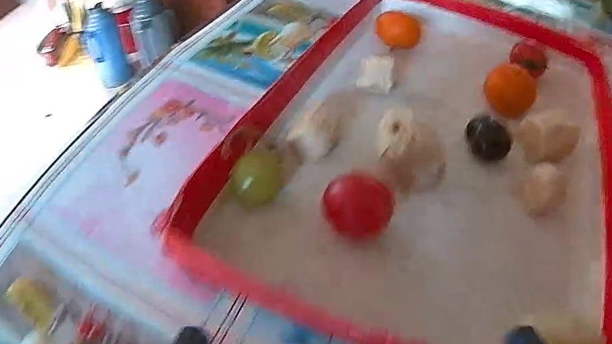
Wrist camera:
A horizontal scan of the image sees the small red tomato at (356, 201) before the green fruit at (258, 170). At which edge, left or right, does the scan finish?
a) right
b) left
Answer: b)
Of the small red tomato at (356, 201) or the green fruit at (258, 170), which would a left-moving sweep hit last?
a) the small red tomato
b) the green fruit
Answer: b)
